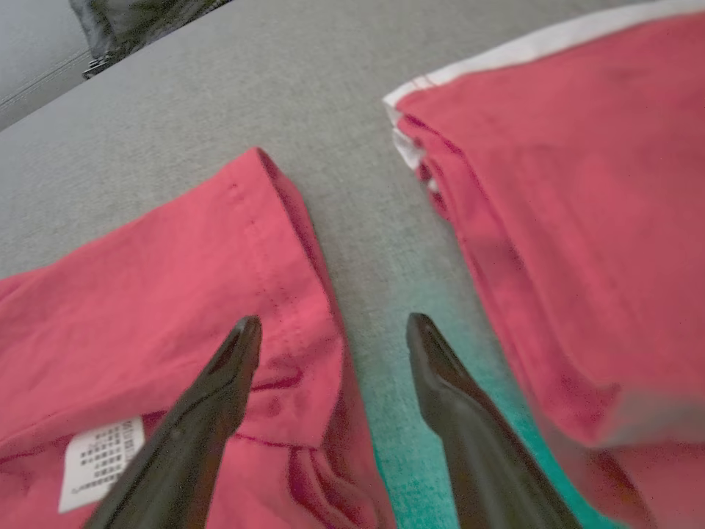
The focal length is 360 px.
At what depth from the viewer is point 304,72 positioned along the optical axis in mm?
189

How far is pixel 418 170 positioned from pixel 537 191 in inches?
2.18

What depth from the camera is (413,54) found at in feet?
0.579

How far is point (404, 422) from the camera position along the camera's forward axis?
0.114m

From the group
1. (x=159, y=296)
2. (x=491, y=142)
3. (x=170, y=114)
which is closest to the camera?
(x=491, y=142)

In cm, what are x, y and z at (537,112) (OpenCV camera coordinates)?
(5.2, -4.3, 10.6)

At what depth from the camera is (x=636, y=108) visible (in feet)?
0.347

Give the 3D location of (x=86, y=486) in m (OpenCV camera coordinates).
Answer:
(-0.082, 0.069, 0.104)

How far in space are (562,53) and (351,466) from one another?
155mm

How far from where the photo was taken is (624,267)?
7.3 cm

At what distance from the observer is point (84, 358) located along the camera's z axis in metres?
0.117

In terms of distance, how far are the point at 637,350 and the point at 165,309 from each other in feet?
0.402

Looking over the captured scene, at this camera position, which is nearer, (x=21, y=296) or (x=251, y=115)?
(x=21, y=296)

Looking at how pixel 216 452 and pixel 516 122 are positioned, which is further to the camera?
pixel 516 122

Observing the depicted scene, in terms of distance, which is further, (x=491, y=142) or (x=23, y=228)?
(x=23, y=228)

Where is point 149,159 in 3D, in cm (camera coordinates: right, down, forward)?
(-10.8, -5.6, 18.6)

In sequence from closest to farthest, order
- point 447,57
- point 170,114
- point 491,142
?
point 491,142, point 447,57, point 170,114

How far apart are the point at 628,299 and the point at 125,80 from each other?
0.978 ft

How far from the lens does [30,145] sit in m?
0.234

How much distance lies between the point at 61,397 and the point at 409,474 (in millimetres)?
115

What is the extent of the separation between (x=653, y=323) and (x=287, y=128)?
15.4 cm

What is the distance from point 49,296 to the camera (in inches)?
5.05

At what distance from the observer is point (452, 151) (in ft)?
0.332
